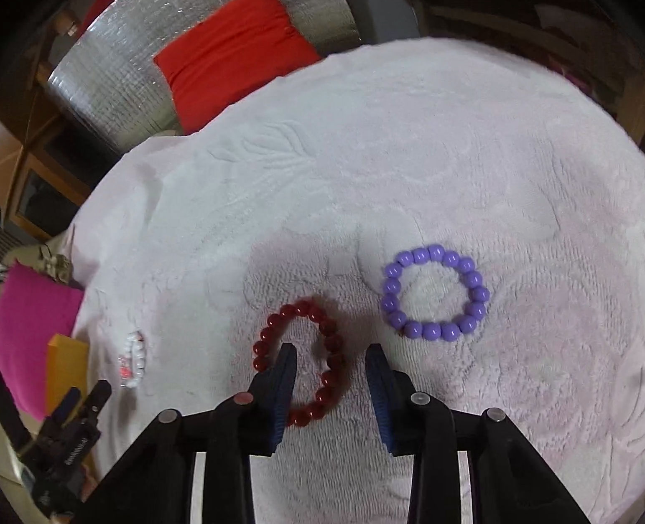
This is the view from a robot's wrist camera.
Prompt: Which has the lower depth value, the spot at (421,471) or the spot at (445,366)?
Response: The spot at (421,471) is closer.

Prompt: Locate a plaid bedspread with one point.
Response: I can't answer that: there isn't a plaid bedspread in the photo.

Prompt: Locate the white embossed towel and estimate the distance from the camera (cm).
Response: (408,156), 18cm

